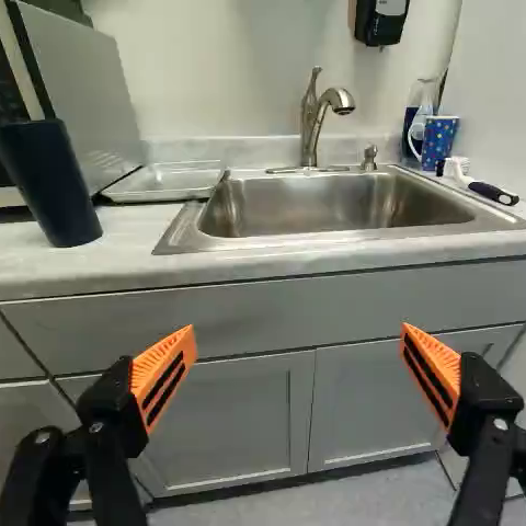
Given the faucet at 312,125 and the sink at 185,232, the farther one from the lens is the faucet.
In the comparison between the blue patterned cup at 437,144 and the brush at 481,189, the closer to the camera is the brush.
The distance between the lens and the tall dark blue cup at 47,180 is 14 inches.
